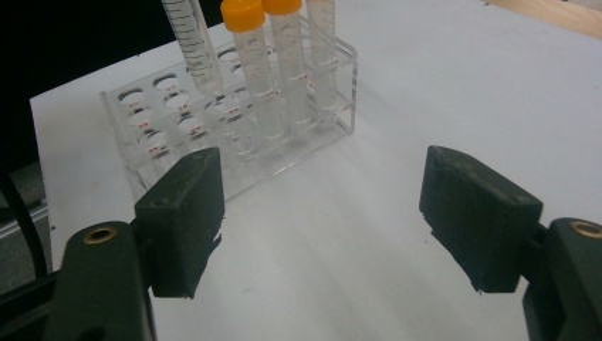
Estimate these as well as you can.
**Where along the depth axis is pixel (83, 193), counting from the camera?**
24.7 centimetres.

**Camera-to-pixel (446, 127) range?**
24.7 centimetres.

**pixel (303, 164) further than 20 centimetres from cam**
Yes.

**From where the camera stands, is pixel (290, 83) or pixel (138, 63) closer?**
Pixel (290, 83).

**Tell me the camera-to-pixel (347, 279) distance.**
18.1 centimetres.

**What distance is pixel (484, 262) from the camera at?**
7.6 centimetres.

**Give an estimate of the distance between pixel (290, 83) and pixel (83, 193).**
19.2 centimetres.

